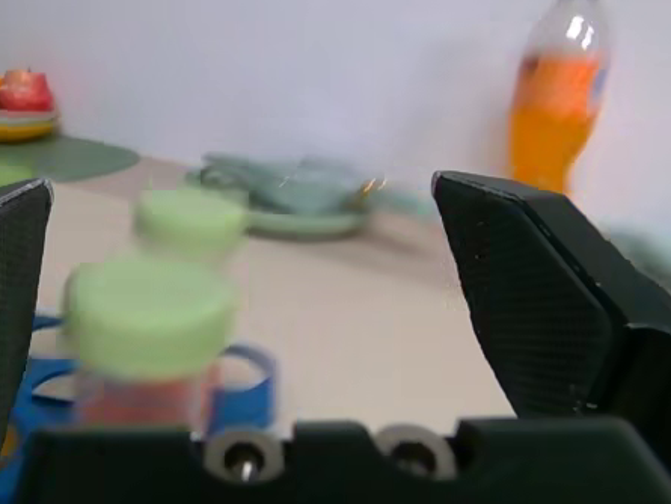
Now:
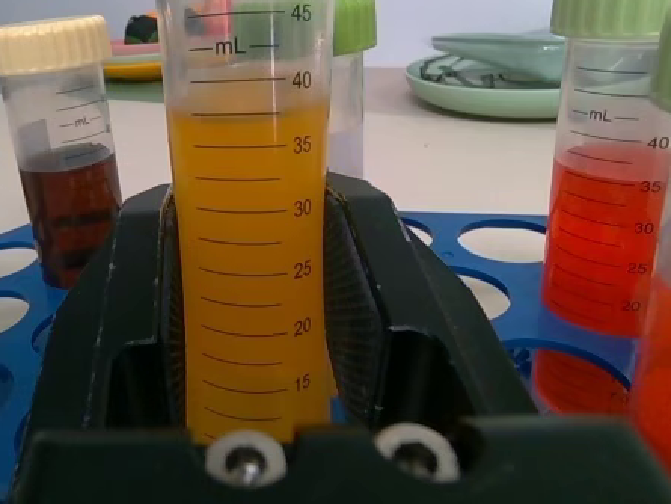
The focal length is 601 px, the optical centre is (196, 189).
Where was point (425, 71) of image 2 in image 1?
[201, 178]
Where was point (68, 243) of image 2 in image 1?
out of view
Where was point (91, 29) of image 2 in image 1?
out of view
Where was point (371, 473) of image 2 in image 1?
on the gripper
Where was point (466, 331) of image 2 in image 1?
on the gripper
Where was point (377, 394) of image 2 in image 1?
on the gripper
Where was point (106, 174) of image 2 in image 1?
out of view
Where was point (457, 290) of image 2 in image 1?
on the gripper
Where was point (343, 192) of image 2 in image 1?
on the gripper
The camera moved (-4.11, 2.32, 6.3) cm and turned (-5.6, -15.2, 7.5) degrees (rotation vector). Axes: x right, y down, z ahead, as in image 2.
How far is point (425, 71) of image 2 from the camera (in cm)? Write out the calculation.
In image 1: (201, 178)
Lens distortion: small
Corrected for the turn = (201, 178) rotated by (5.6, 15.2, -7.5) degrees = (359, 106)
Disparity in x = 359 - 425 = -66 px
Pixels from centre = 359 - 196 = 163 px
Depth = (focal length * move right - pixels from centre * move ahead) / disparity = (601 * (-4.11) - 163 * 6.3) / (-66) = (-2470.11 - 1026.9) / (-66) = -3497.01 / (-66) = 53.0 cm
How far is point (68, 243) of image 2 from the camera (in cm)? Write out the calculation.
In image 1: out of view, so can't triangulate
Estimated depth: about 16.8 cm
